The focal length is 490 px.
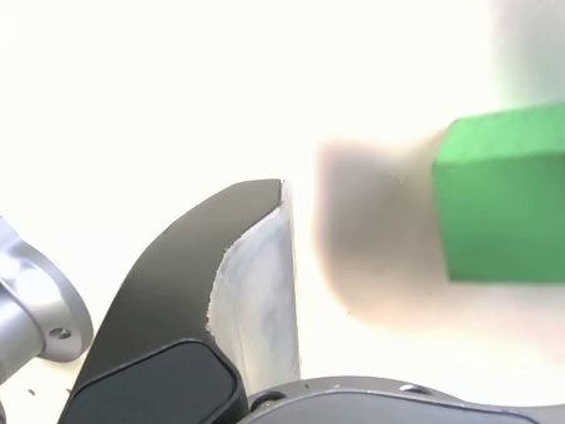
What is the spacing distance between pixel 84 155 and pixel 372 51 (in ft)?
0.540

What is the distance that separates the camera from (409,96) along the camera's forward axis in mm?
169

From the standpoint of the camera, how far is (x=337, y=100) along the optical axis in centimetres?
18.1

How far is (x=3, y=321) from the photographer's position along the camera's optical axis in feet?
0.996

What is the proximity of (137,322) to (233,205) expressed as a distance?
1.36 inches

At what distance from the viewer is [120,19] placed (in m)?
0.208

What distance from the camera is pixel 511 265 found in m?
0.136

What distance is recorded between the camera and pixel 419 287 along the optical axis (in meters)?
0.203

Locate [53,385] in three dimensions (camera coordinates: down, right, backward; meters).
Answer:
(0.152, -0.200, -0.419)

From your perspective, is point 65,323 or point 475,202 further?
point 65,323

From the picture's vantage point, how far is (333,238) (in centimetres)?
21.1

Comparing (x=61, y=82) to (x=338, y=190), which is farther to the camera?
(x=61, y=82)

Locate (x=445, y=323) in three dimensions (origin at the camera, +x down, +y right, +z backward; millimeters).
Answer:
(48, 70, -206)

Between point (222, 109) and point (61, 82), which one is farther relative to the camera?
point (61, 82)

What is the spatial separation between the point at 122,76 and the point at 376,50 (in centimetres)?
11.7

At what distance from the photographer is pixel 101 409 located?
0.214ft

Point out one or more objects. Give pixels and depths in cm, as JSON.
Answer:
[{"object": "green cube", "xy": [521, 192], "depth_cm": 12.6}]

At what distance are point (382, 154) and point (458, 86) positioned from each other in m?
0.036
